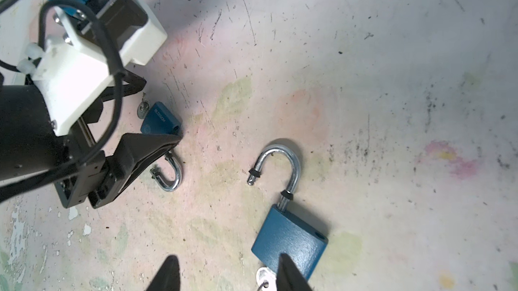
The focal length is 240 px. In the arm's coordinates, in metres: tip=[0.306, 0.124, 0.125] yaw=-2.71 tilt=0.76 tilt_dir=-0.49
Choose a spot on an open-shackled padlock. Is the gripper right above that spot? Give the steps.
Open-shackled padlock: at (289, 246)
Going straight down, the gripper lands at: (290, 214)
Error right in the image ≈ -0.001 m
Error up in the image ≈ -0.021 m
Image right, in the arm's axes = (cos(yaw), sin(yaw)) = (cos(-2.71), sin(-2.71)) = (-0.908, -0.418)
Image up, in the arm's axes = (-sin(yaw), cos(yaw)) = (0.418, -0.908)
Move = error right * image right + error up * image up = -0.001 * (-0.908, -0.418) + (-0.021) * (0.418, -0.908) = (-0.008, 0.019) m
Goal = tip + move = (0.306, 0.124) + (-0.008, 0.019) = (0.298, 0.143) m
Length of the move = sqrt((-0.008)^2 + 0.019^2) = 0.021 m
Lined up (within 0.02 m)? 0.021 >= 0.02, so no
